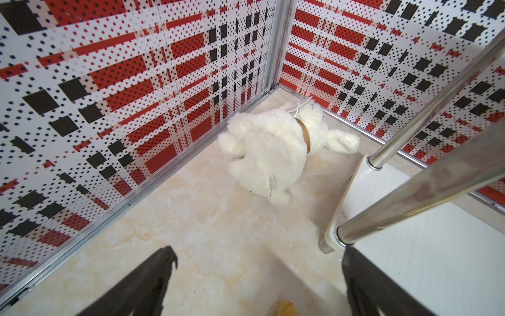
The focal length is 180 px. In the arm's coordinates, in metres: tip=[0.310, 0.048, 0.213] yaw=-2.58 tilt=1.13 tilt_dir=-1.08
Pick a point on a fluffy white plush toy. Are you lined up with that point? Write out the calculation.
Fluffy white plush toy: at (269, 142)
Where the gripper would land if lowered straight down: (234, 285)
Gap right in the picture ≈ 0.035 m
Gap up in the picture ≈ 0.161 m
Picture right, in the arm's axes = (cos(yaw), sin(yaw)) = (cos(-2.58), sin(-2.58)) = (-0.846, -0.533)
Picture up, in the arm's axes = (-sin(yaw), cos(yaw)) = (0.533, -0.846)
Move = gap right × picture right + gap up × picture up = 0.035 × (-0.846, -0.533) + 0.161 × (0.533, -0.846) = (0.056, -0.155) m
Target = tip + move = (0.310, 0.048) + (0.056, -0.155) = (0.366, -0.107) m
Distance to move = √(0.056² + (-0.155)²) = 0.165 m
Lined up (within 0.02 m)? 0.165 ≥ 0.02, so no
